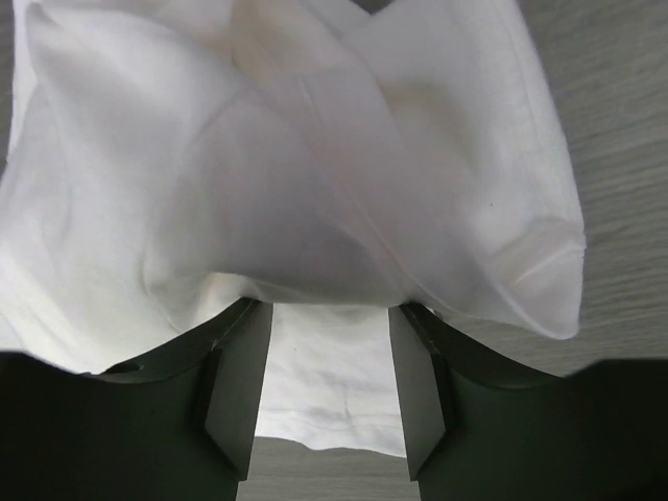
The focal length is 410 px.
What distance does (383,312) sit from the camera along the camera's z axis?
155mm

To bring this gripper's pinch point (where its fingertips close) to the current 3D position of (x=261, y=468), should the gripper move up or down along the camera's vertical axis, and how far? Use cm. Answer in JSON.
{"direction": "down", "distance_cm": 11.6}

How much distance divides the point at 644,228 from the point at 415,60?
89 mm

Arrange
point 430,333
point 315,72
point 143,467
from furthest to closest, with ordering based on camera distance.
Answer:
point 315,72 → point 430,333 → point 143,467

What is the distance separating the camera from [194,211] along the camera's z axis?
0.14m

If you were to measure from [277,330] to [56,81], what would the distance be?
0.12m

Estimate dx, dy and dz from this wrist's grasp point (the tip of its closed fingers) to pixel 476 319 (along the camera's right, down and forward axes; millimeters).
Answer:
(58, 9, 10)

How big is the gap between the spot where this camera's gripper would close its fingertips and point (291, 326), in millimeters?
23

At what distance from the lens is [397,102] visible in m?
0.12

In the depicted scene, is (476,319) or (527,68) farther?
(476,319)

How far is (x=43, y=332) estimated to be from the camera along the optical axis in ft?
0.55

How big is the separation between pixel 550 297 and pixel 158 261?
0.14 metres

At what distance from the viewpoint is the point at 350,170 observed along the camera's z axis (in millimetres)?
131

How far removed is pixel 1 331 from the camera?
17.4 cm

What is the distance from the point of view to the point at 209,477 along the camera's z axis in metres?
0.08

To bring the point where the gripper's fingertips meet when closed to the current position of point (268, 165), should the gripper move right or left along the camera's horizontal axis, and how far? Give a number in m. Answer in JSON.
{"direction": "left", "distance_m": 0.019}

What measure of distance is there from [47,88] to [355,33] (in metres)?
0.10

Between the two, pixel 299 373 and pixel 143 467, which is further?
pixel 299 373

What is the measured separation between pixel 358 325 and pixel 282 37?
0.10m

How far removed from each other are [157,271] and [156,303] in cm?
1.4

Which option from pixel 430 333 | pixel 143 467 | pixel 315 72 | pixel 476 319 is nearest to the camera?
pixel 143 467

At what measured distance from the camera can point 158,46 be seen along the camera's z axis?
12.4 cm

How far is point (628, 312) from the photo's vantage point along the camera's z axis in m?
0.14

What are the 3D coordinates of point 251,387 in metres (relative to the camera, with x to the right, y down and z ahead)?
(-0.024, 0.039, 0.115)

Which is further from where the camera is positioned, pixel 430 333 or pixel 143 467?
pixel 430 333

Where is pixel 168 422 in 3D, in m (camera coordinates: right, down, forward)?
(-0.025, 0.025, 0.060)

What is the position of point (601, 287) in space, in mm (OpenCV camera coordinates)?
(93, 13, 141)
